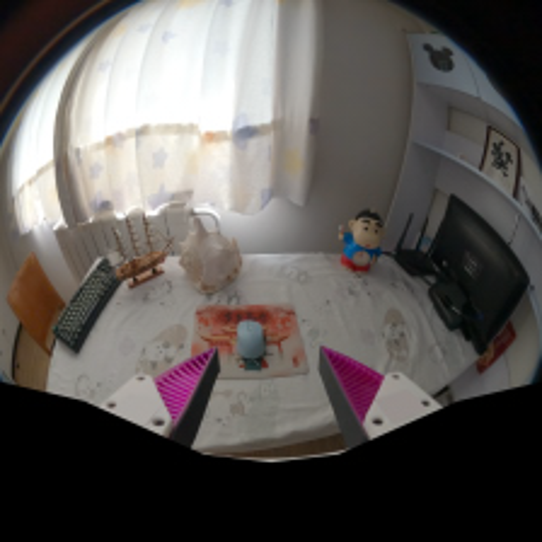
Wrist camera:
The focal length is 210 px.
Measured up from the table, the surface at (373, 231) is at 175 mm.
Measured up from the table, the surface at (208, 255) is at 103 mm.
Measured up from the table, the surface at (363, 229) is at 169 mm.
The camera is 441 mm above the table.
